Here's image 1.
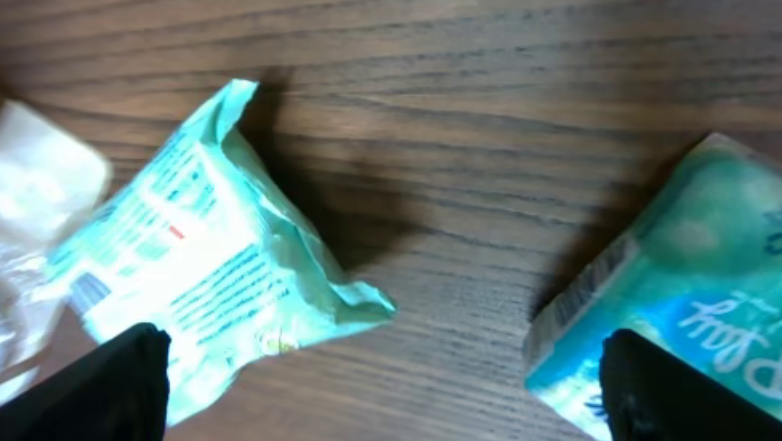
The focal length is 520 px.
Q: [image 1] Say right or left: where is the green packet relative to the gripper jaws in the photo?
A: right
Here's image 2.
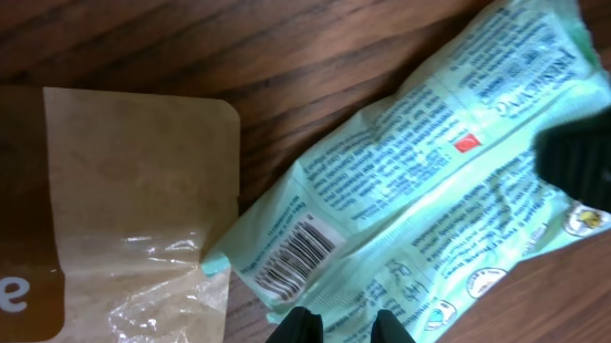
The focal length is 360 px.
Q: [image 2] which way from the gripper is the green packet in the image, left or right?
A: right
